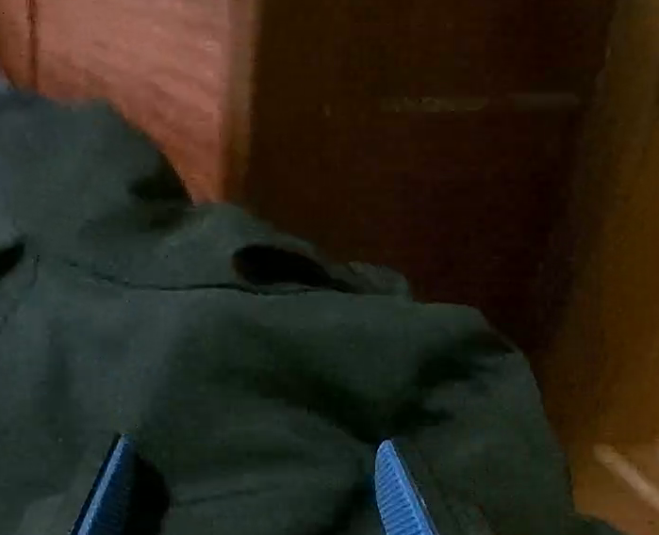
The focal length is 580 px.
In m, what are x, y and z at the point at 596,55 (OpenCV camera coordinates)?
(0.359, -0.280, 0.714)

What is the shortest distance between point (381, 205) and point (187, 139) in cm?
20.7

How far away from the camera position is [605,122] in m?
0.758

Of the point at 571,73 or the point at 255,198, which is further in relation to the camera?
the point at 571,73

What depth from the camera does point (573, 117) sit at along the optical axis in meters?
0.749

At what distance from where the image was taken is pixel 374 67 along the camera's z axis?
52.7cm

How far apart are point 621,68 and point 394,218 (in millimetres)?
393

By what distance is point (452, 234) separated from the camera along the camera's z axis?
71.8cm

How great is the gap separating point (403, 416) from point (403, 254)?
0.555 metres

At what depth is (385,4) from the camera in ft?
1.630

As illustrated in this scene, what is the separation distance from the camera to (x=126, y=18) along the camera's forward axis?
623 millimetres

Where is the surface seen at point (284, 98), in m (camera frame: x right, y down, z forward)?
(-0.036, -0.141, 0.492)

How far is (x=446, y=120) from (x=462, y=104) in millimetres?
27

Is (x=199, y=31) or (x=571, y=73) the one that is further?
(x=571, y=73)

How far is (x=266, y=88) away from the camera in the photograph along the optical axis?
0.476 metres

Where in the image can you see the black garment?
(71, 365)

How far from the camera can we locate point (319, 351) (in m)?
0.132
